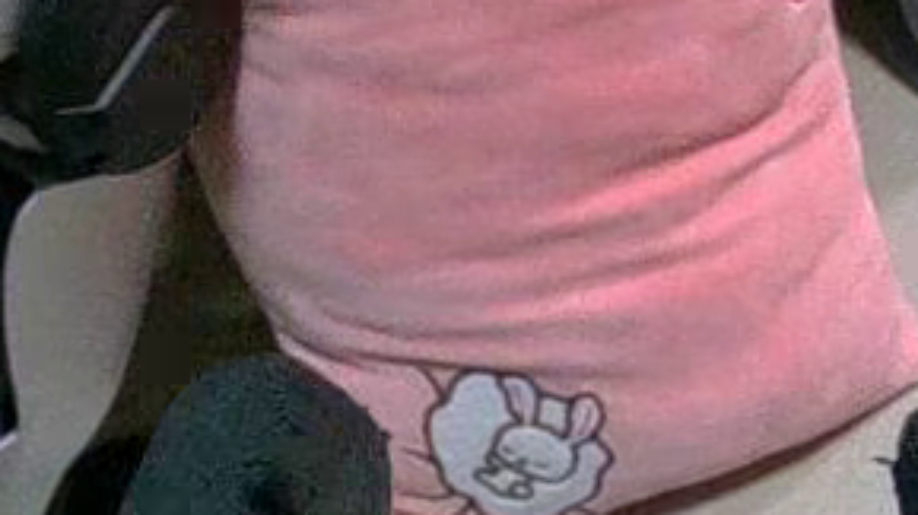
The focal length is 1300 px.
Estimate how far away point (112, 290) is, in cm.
48.1
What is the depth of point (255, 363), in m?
0.095
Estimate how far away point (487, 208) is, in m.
0.456
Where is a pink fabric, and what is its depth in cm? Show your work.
Pixel: (535, 173)
Endpoints: (223, 108), (831, 7)
Size in pixels = √((831 - 223)² + (108 - 7)²) = 616 px
True size ≈ 22.4 cm
Distance = focal length · true size / size in pixels = 1300 · 22.4 / 616 = 47.3 cm
